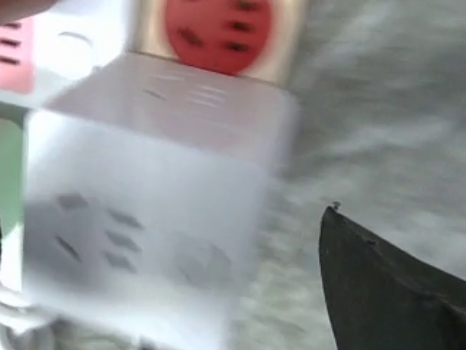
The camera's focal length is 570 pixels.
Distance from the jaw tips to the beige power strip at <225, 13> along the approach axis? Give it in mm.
59 mm
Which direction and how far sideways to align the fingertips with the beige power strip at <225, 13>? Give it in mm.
19 mm to the right
